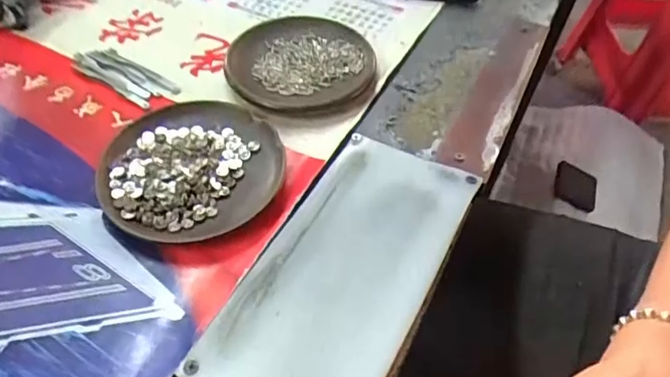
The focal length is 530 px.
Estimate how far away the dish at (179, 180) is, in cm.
34.7
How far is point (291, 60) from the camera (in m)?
0.409
